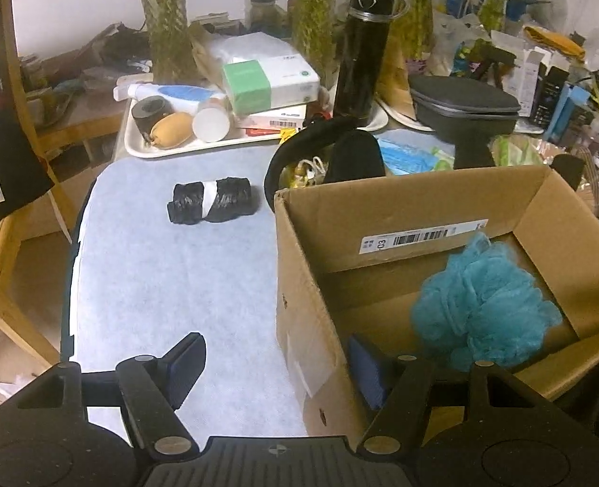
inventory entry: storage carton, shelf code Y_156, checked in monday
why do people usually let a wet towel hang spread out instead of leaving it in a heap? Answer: spreading it out lets air reach more of it, so it dries faster and is less likely to smell musty.
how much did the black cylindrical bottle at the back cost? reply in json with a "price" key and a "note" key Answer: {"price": null, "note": "can't tell the price from the photo"}
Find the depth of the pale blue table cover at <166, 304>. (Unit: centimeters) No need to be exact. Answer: Estimated at 33 cm.
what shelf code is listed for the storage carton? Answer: the shelf code listed for the storage carton is Y_156.
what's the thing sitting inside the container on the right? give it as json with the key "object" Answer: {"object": "blue mesh bath puff"}
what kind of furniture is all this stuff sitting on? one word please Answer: table
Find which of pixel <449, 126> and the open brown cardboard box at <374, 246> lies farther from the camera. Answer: The farther one is pixel <449, 126>.
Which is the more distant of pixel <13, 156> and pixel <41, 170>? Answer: Pixel <41, 170> is farther.
